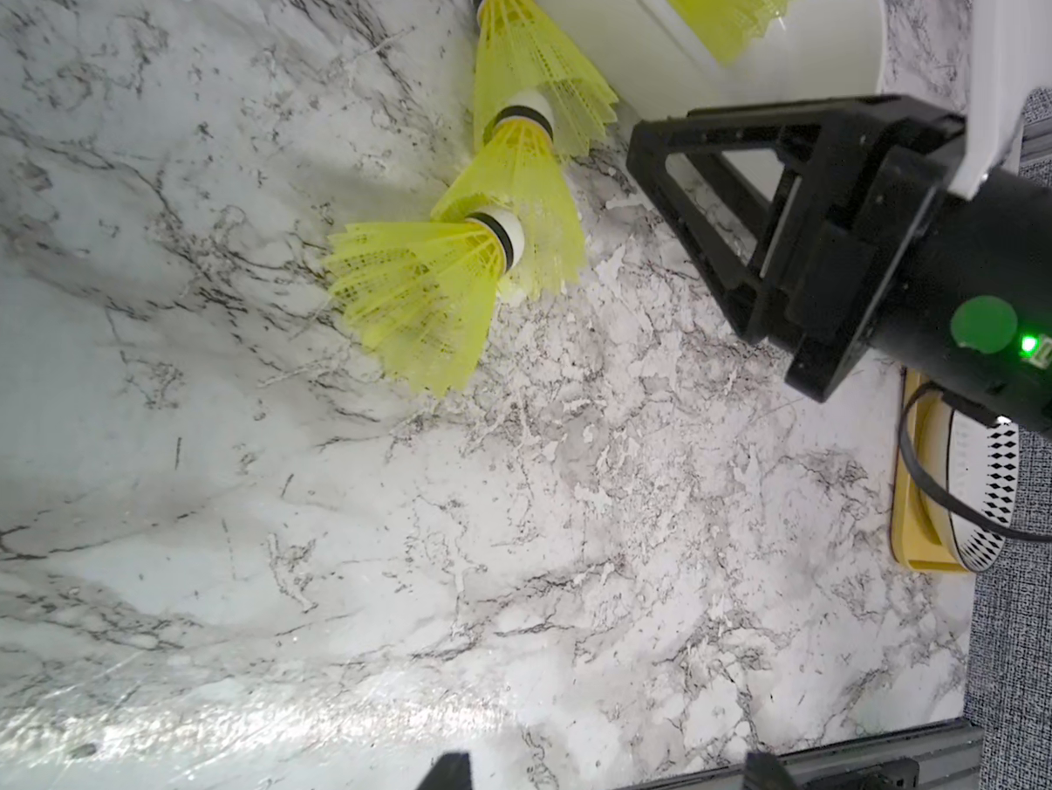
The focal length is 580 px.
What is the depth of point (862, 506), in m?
0.502
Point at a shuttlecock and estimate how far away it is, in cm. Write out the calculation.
Position in the image: (414, 276)
Opposite edges: (331, 247), (492, 311)
Span in the image = sqrt((492 - 331)^2 + (311 - 247)^2) = 173 px
Real span: about 6.5 cm
Distance from the camera = focal length * real span / span in the image = 580 * 6.5 / 173 = 21.8 cm
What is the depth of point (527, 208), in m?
0.238
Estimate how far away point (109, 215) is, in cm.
18.3
